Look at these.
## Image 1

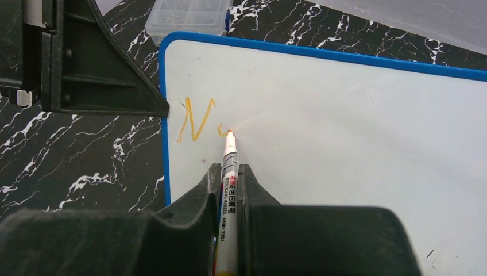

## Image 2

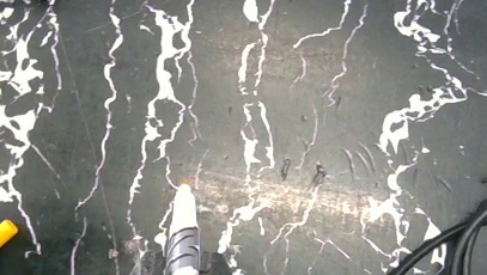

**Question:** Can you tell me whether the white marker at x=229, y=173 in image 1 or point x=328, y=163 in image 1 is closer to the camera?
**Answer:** the white marker at x=229, y=173 in image 1

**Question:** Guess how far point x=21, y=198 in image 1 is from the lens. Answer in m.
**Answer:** approx. 0.335 m

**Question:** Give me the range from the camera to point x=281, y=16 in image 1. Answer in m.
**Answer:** approx. 0.470 m

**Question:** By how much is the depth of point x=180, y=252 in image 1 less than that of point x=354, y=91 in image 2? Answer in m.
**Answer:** 0.299 m

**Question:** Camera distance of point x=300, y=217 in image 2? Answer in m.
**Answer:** approx. 0.322 m

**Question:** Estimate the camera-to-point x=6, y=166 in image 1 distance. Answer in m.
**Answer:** approx. 0.360 m

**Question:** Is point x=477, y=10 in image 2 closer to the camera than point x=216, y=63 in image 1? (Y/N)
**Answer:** N

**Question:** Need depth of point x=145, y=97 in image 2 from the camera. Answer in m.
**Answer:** approx. 0.345 m

